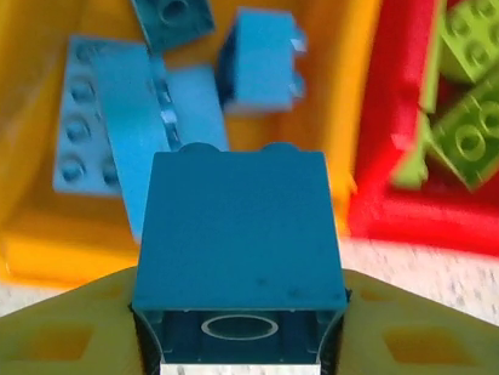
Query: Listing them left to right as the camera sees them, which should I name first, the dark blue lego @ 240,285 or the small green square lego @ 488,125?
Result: The dark blue lego.
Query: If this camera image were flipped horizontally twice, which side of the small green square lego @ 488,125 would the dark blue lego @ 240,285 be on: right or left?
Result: Left.
